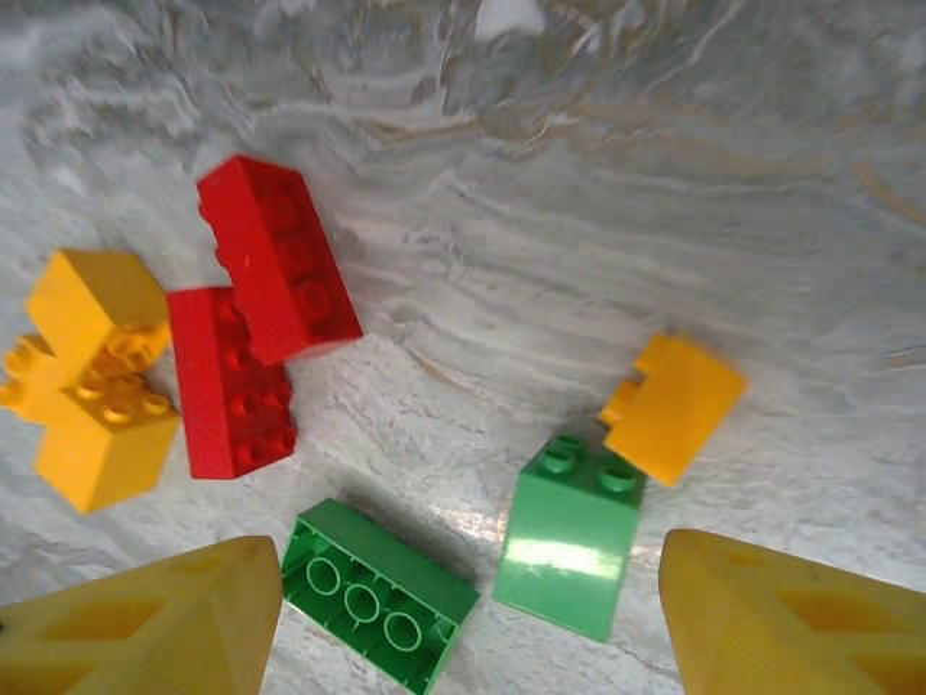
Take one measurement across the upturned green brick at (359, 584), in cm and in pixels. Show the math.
Real size ≈ 6.3 cm
Opposite edges: (290, 539), (451, 645)
Size in the image = sqrt((451 - 290)^2 + (645 - 539)^2) = 193 px
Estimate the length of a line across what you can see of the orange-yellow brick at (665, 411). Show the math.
Real size ≈ 3.2 cm
Opposite edges: (630, 462), (708, 350)
Size in the image = sqrt((708 - 630)^2 + (462 - 350)^2) = 136 px
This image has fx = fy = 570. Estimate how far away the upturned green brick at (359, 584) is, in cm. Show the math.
Distance from the camera = focal length * real size / size in the image = 570 * 6.3 / 193 = 18.6 cm
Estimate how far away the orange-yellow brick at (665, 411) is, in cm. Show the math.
Distance from the camera = focal length * real size / size in the image = 570 * 3.2 / 136 = 13.4 cm
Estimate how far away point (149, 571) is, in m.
0.08
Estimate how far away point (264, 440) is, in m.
0.19
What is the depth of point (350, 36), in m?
0.19
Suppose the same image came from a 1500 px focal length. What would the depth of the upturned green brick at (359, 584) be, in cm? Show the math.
Distance from the camera = focal length * real size / size in the image = 1500 * 6.3 / 193 = 49.0 cm
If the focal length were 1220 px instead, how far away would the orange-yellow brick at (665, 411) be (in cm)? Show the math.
Distance from the camera = focal length * real size / size in the image = 1220 * 3.2 / 136 = 28.7 cm
